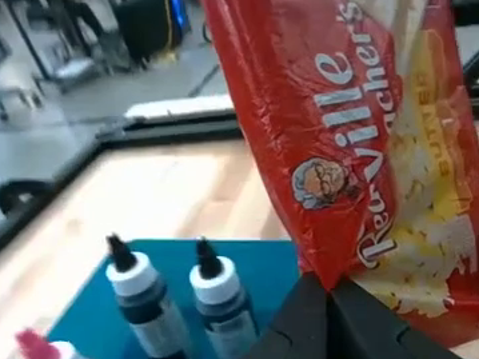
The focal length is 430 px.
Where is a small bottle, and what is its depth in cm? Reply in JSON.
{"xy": [150, 310], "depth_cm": 28.0}
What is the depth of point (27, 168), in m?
2.815
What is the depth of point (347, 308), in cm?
8.3
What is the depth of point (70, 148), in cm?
294.6
